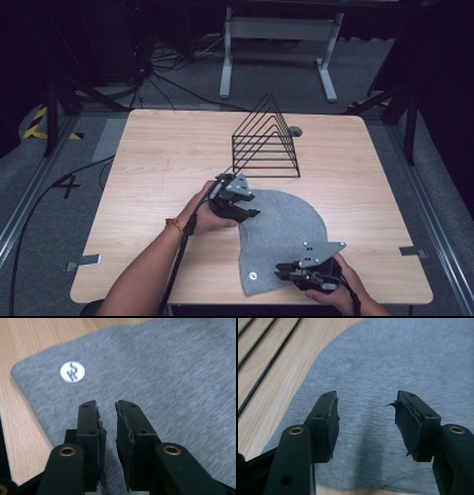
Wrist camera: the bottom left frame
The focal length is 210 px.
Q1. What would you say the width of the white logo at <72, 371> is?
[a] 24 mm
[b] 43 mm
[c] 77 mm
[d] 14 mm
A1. [a]

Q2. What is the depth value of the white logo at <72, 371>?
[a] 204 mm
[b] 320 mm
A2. [a]

